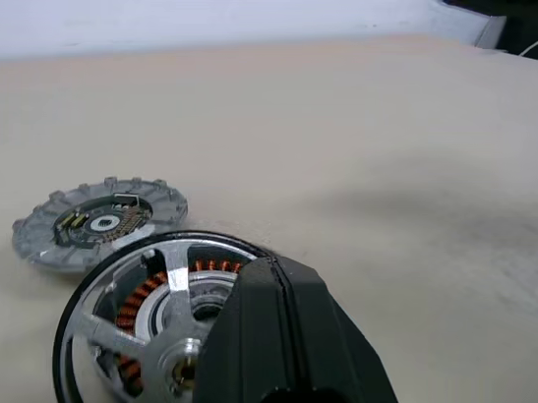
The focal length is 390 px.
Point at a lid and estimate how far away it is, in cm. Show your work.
Location: (101, 221)
Opposite edges: (19, 256), (166, 185)
Apparent span = sqrt((166 - 19)^2 + (256 - 185)^2) = 163 px
Physical span: about 9.2 cm
Distance from the camera = focal length * physical span / apparent span = 390 * 9.2 / 163 = 22.0 cm
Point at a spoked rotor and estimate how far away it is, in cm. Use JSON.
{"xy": [180, 369], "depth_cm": 11.3}
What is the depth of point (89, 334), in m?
0.134
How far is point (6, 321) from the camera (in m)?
0.187
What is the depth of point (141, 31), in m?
0.663
